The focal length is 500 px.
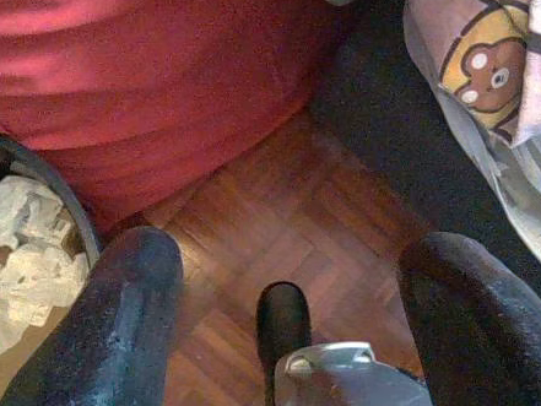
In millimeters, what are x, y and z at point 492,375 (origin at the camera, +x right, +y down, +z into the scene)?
(31, 24, 69)

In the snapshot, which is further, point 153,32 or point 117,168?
point 117,168

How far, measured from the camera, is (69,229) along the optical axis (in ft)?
1.563

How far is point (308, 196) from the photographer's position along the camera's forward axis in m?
0.687

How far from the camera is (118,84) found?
14.73 inches

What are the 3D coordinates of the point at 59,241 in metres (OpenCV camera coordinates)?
(-0.208, 0.038, 0.481)

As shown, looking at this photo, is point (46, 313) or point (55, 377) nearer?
point (55, 377)

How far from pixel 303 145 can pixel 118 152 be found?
30.3 cm

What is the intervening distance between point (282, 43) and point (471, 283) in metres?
0.450

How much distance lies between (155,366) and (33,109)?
0.324 meters

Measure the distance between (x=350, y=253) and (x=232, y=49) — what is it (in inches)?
13.33

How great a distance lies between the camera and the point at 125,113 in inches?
16.19

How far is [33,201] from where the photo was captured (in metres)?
0.479

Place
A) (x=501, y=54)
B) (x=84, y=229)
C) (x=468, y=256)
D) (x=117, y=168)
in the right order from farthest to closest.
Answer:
(x=117, y=168)
(x=84, y=229)
(x=501, y=54)
(x=468, y=256)

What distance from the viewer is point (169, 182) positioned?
58.3cm

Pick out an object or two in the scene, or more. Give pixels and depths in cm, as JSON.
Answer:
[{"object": "parquet floor", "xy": [265, 223], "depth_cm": 67.7}]

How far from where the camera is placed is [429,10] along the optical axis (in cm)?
35.1

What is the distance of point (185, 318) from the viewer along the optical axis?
65.0cm
